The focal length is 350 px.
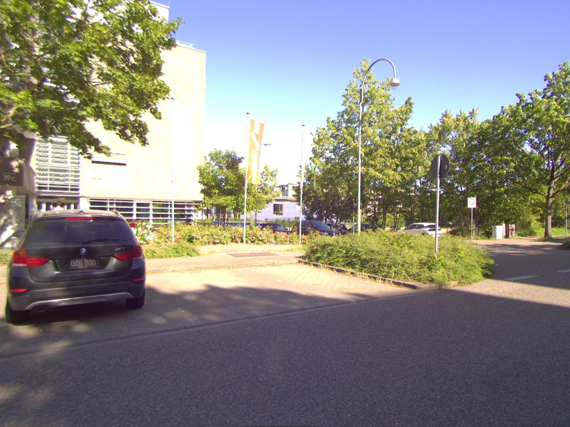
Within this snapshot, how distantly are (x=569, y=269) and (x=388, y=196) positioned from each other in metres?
23.9

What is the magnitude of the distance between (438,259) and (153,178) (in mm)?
18374

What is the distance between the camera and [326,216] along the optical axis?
44587 millimetres

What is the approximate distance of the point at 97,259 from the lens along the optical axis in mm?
4954

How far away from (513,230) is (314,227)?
19.6 meters

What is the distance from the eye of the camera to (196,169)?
62.6 feet

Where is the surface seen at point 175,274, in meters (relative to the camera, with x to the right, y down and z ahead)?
(-2.61, 1.41, 8.33)

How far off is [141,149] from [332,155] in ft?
39.3

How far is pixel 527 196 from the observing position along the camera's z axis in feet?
105

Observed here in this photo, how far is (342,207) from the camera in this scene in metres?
39.3

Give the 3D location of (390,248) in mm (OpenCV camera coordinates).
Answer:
(2746, 893, 9182)

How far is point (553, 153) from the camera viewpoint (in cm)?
2568

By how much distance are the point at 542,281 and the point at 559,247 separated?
46.5ft

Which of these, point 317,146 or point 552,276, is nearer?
point 552,276

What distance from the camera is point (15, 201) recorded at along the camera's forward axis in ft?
45.6

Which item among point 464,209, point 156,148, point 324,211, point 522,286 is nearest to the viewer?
point 522,286

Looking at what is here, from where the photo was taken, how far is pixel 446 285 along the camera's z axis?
794 centimetres

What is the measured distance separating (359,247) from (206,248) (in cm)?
555

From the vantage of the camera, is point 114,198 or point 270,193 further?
point 270,193

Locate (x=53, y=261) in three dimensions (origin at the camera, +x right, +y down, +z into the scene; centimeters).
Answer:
(-299, 60, 450)

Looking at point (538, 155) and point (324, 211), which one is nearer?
point (538, 155)

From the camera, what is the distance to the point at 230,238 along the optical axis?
17465mm

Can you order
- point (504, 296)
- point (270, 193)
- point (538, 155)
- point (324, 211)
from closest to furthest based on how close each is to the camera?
point (504, 296), point (538, 155), point (270, 193), point (324, 211)
